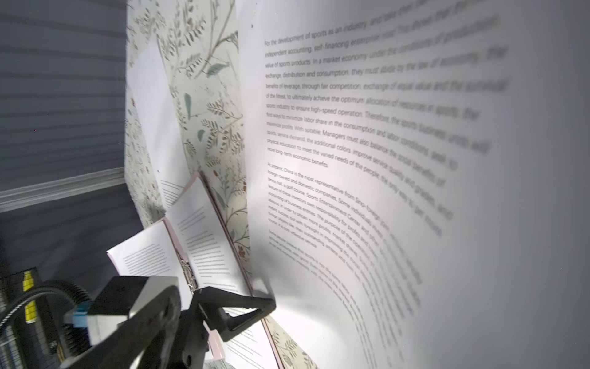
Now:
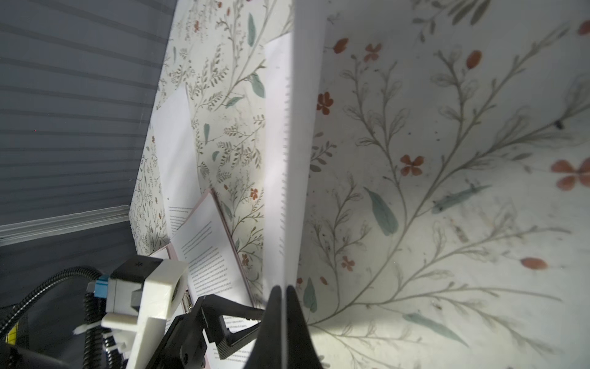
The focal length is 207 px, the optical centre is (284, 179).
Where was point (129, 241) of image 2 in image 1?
[129, 203]
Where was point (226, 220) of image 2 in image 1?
[219, 208]
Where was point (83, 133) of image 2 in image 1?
[52, 95]
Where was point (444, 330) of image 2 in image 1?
out of view
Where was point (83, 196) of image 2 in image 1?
[73, 161]
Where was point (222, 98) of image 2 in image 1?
[201, 62]
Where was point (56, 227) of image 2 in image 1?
[52, 192]
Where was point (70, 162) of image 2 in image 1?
[47, 127]
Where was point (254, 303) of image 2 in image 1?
[252, 292]
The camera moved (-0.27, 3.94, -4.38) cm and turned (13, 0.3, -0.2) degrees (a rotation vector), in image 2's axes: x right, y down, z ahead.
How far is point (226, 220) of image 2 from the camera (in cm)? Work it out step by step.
Same point in image 1: (219, 208)
Lens distortion: small
Corrected for the turn = (219, 208) rotated by (-13, -0.3, 0.2) degrees = (214, 258)
Parallax in y = 258 - 220 = 38 px
Pixels from centre = 258 - 179 = 79 px
Depth = (focal length * move down - pixels from centre * move ahead) / parallax = (207 * 3.94 - 79 * (-4.38)) / 38 = (815.58 - (-346.02)) / 38 = 1161.6 / 38 = 30.6 cm
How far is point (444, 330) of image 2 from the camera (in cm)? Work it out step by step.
Same point in image 1: out of view, so can't triangulate
Estimated depth: about 12.8 cm
